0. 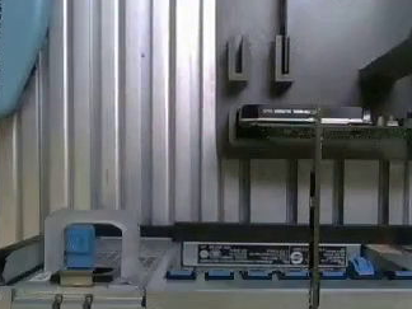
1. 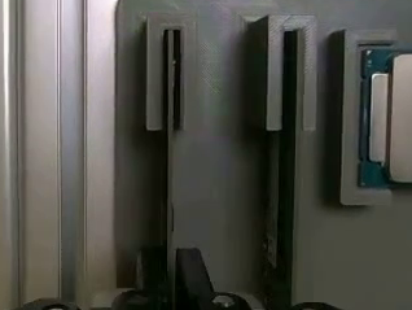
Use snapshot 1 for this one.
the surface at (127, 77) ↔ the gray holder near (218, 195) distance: 52 millimeters
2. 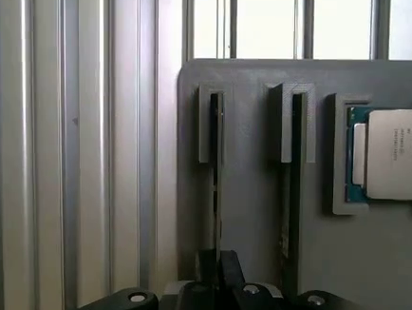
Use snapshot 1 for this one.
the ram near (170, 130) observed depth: 151 millimeters
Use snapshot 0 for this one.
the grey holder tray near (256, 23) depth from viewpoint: 410 millimeters
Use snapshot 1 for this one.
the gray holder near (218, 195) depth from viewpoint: 182 millimeters
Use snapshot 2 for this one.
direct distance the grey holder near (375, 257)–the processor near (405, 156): 55 millimeters
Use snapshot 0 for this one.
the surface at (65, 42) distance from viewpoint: 420 millimeters
